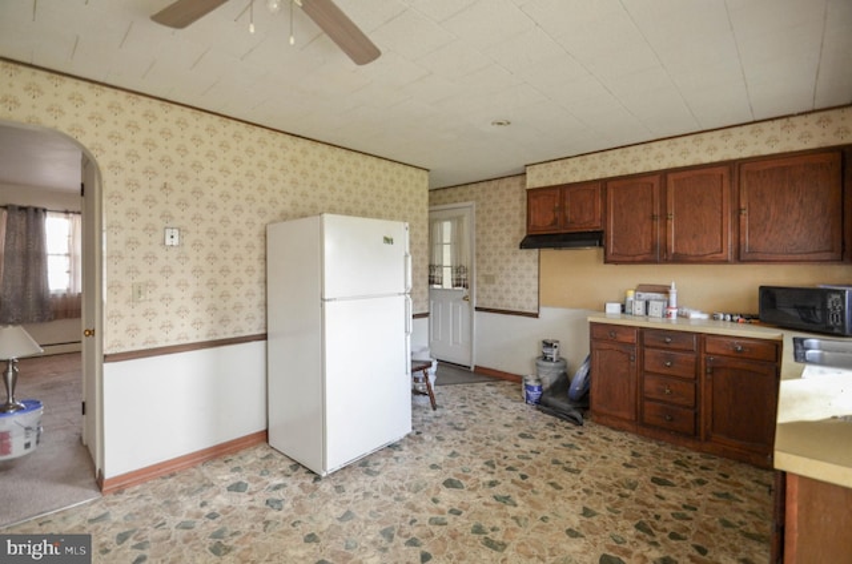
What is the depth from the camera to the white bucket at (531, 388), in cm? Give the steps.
Edge pixels: (531, 376), (531, 405)
True size across the line of sight ≈ 28.7 cm
Size in pixels = 405 - 376 = 29 px
Focal length ≈ 390 px
Depth = focal length · true size / size in pixels = 390 · 28.7 / 29 = 386.0 cm
